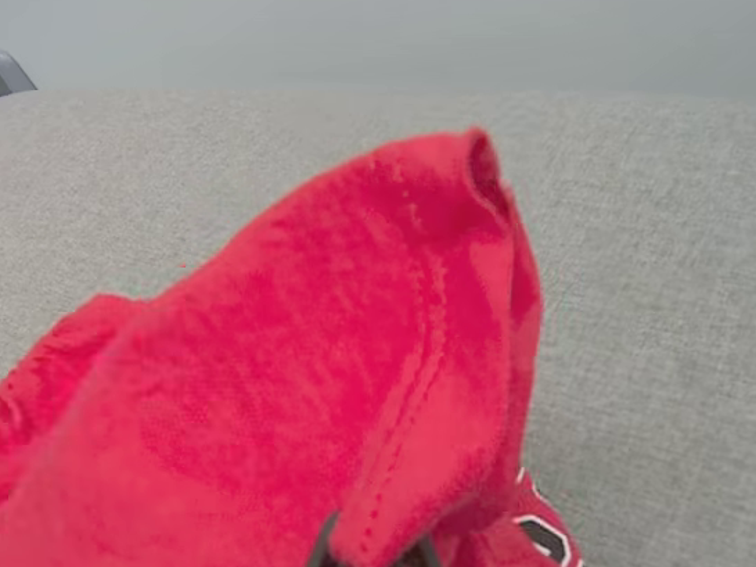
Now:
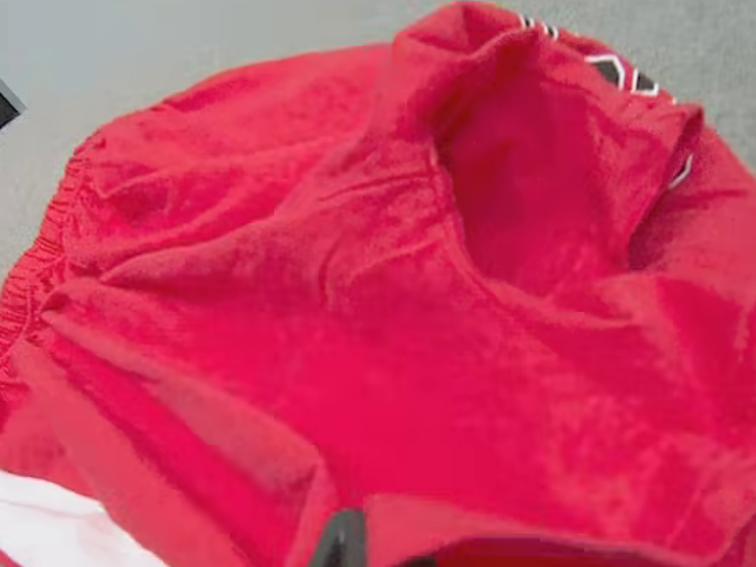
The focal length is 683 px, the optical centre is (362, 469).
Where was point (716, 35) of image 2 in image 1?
[700, 424]
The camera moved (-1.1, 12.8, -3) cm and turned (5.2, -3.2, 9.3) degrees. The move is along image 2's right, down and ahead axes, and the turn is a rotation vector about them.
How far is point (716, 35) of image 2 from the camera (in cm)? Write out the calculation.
Match in image 1: (700, 424)
Lens distortion: too large to triangulate
Estimated depth ≈ 21.4 cm
